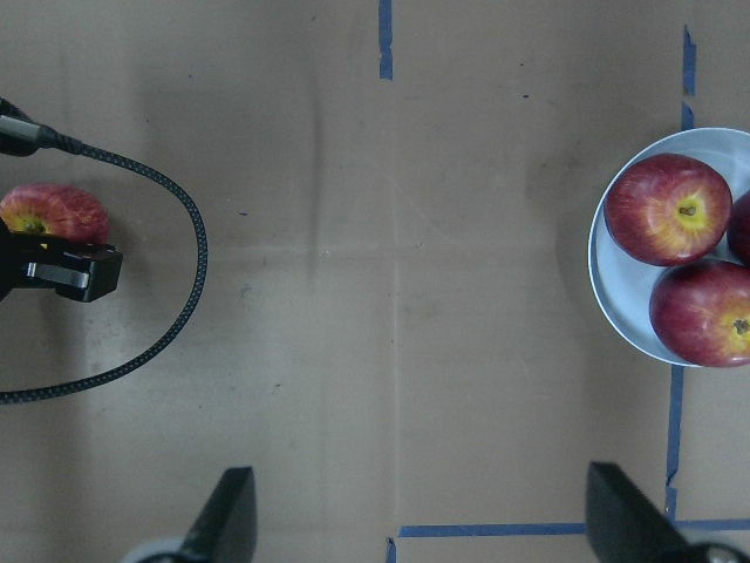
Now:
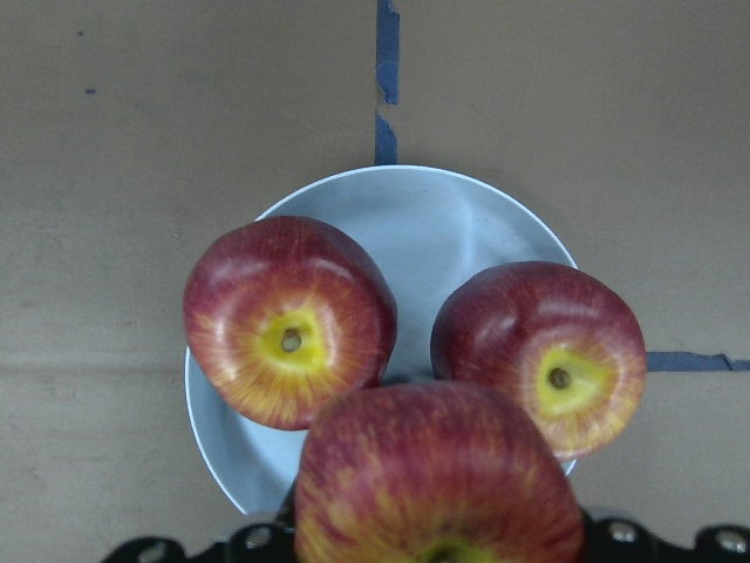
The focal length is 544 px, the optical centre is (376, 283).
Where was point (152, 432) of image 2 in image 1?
[549, 291]
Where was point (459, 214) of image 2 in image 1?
[735, 155]
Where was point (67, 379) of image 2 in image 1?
[502, 260]
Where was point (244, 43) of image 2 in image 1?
[610, 66]
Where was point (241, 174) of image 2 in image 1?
[606, 138]
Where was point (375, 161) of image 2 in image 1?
[681, 128]
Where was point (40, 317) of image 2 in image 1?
[490, 224]
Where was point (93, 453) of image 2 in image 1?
[514, 304]
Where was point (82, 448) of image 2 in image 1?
[508, 301]
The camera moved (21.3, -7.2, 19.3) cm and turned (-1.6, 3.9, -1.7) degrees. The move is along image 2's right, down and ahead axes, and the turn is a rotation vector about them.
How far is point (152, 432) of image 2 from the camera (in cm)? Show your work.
In image 1: (549, 291)
Lens distortion: small
Corrected for the turn = (549, 291) rotated by (1.6, -3.9, 1.7) degrees = (509, 280)
Shift in x = 509 − 152 = 357 px
Pixels from centre = 509 − 376 = 133 px
Depth = (focal length × move right − pixels from centre × move ahead) ÷ shift = (544 × 21.3 − 133 × 19.3) ÷ 357 = (11587.2 − 2566.9) ÷ 357 = 9020.3 ÷ 357 = 25.3 cm
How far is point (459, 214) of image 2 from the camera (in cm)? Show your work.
In image 1: (735, 155)
Lens distortion: small
Corrected for the turn = (735, 155) rotated by (1.6, -3.9, 1.7) degrees = (690, 154)
Shift in x = 690 − 459 = 231 px
Pixels from centre = 690 − 376 = 314 px
Depth = (focal length × move right − pixels from centre × move ahead) ÷ shift = (544 × 21.3 − 314 × 19.3) ÷ 231 = (11587.2 − 6060.2) ÷ 231 = 5527 ÷ 231 = 23.9 cm
